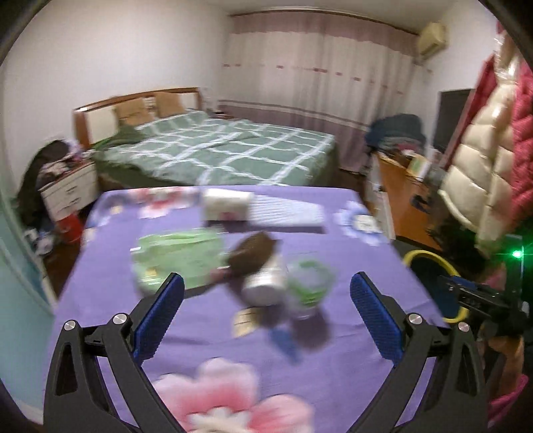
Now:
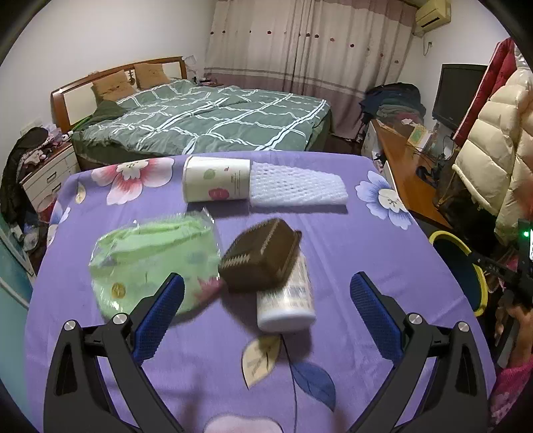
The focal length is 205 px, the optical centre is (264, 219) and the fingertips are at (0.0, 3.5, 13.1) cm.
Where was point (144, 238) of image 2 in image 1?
[173, 241]
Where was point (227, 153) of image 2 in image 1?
[235, 186]
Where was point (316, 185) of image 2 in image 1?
[300, 212]
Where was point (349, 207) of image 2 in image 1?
[326, 229]
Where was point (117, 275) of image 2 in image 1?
[155, 262]
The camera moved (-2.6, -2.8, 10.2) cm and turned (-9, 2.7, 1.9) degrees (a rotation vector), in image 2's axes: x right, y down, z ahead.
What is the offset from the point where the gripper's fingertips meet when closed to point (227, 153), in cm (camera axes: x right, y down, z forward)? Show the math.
In image 1: (235, 186)
Lens distortion: small
With the camera's turn undone = (235, 186) rotated by (9, -2.7, -1.9) degrees = (222, 153)
Shift in x = 222 − 227 = -5 px, too small to triangulate
Estimated depth ≈ 33.9 cm
Right of the camera ≈ -6.5 cm
Down from the camera ≈ -11.5 cm
From the fingertips = (right, down, depth) − fingertips = (-6.5, -11.5, 33.9) − (0.0, 3.5, 13.1) = (-6.5, -15.0, 20.8) cm
If I closed now, would that point be between the fingertips? no
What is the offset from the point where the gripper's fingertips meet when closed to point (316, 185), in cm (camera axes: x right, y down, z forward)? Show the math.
In image 1: (300, 212)
Lens distortion: small
With the camera's turn undone = (300, 212) rotated by (9, -2.7, -1.9) degrees = (290, 178)
Shift in x = 290 − 316 = -26 px
Pixels from centre = 290 − 264 = 26 px
Depth = (focal length × move right − pixels from centre × move ahead) ÷ shift = (205 × (-2.6) − 26 × 10.2) ÷ (-26) = (-533 − 265.2) ÷ (-26) = -798.2 ÷ (-26) = 30.7 cm
Right of the camera ≈ 8.1 cm
Down from the camera ≈ -5.2 cm
From the fingertips = (right, down, depth) − fingertips = (8.1, -5.2, 30.7) − (0.0, 3.5, 13.1) = (8.1, -8.7, 17.6) cm
If I closed now, would that point be between the fingertips? no
